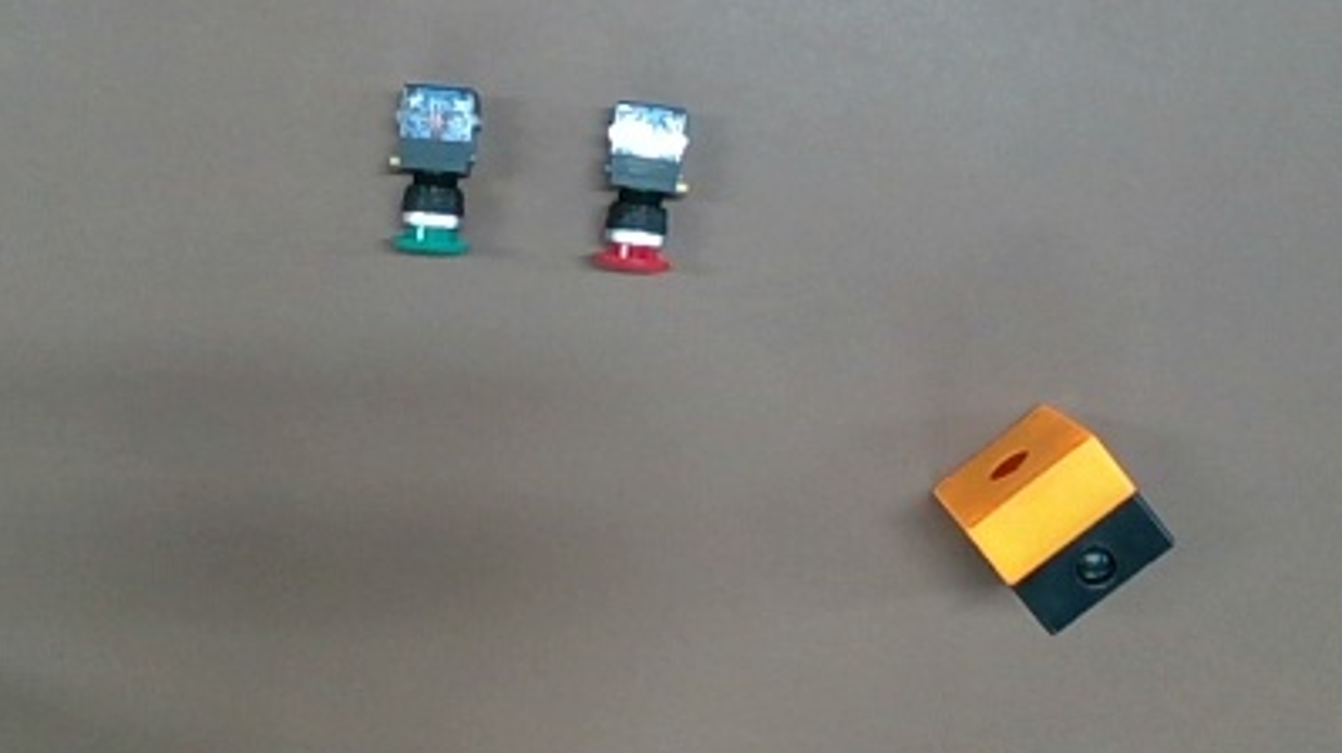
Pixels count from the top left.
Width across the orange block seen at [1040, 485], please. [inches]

Close to 2.8 inches.

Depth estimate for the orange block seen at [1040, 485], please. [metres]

Approximately 0.580 metres.

